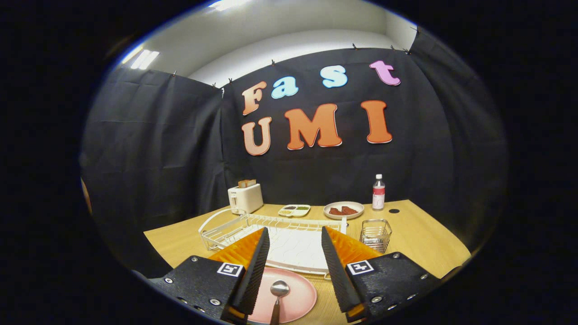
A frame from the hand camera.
(1) Checking: how far is point (306, 91) from my camera right now?
Solution: 86.5 cm, roughly.
(2) does point (265, 154) sit further than 220 cm away from the lens
Solution: no
(3) Point (247, 244) nearer to the lens than point (351, 100)?
Solution: yes
(4) How far away does point (311, 253) sit from the point where this was shot?
Solution: 33.2 cm, roughly.
(5) how far away is point (270, 138) from the camera in this shot
Solution: It's roughly 100.5 cm from the lens.
